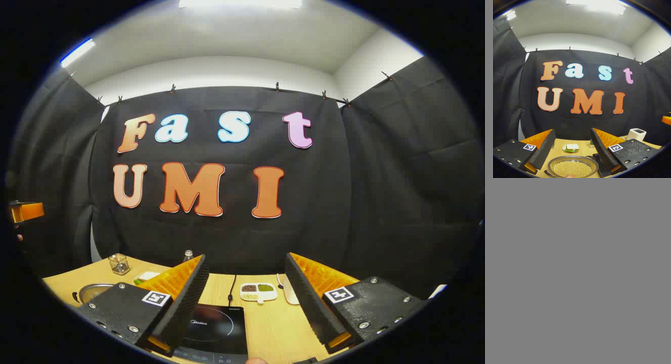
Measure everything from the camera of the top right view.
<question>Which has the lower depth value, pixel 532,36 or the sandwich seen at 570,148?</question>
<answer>The nearer one is the sandwich seen at 570,148.</answer>
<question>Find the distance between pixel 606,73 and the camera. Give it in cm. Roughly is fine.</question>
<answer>Depth: 89 cm.</answer>
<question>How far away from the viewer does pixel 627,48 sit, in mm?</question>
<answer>Somewhere near 1534 mm.</answer>
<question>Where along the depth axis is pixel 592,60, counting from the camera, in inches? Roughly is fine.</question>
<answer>I'd estimate 36 in.</answer>
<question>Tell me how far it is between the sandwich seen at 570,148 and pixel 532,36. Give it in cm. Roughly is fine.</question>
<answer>Around 236 cm, point to point.</answer>
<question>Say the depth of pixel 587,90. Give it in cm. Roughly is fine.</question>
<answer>It's roughly 85 cm from the lens.</answer>
